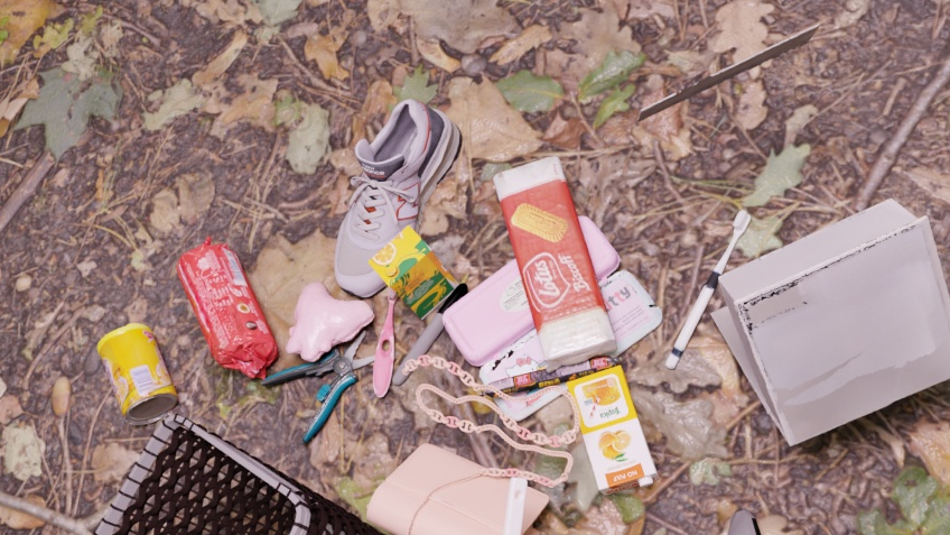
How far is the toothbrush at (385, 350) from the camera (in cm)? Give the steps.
Opposite edges: (389, 289), (380, 398)
Actual size across the view ≈ 12.3 cm
Size in the image = sqrt((389 - 380)^2 + (398 - 289)^2) = 109 px
Focal length ≈ 1030 px
Distance from the camera = focal length * actual size / size in the image = 1030 * 12.3 / 109 = 116.2 cm
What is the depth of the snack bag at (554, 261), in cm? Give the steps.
Opposite edges: (526, 163), (584, 361)
Actual size across the view ≈ 21.6 cm
Size in the image = sqrt((584 - 526)^2 + (361 - 163)^2) = 206 px
Distance from the camera = focal length * actual size / size in the image = 1030 * 21.6 / 206 = 108.0 cm
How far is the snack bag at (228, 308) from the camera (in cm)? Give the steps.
Opposite edges: (199, 245), (256, 378)
Actual size across the view ≈ 17.0 cm
Size in the image = sqrt((256 - 199)^2 + (378 - 245)^2) = 145 px
Distance from the camera = focal length * actual size / size in the image = 1030 * 17.0 / 145 = 120.8 cm
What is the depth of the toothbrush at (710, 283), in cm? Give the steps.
Opposite edges: (747, 211), (668, 368)
Actual size across the view ≈ 18.4 cm
Size in the image = sqrt((747 - 668)^2 + (368 - 211)^2) = 176 px
Distance from the camera = focal length * actual size / size in the image = 1030 * 18.4 / 176 = 107.7 cm
